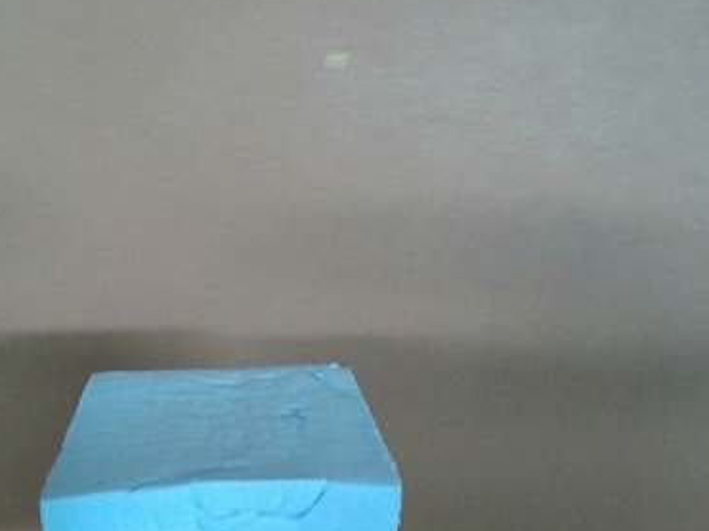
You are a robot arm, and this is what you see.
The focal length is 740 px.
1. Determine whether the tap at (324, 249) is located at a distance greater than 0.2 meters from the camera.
not found
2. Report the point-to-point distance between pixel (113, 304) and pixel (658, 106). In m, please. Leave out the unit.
0.206
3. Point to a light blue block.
(220, 510)
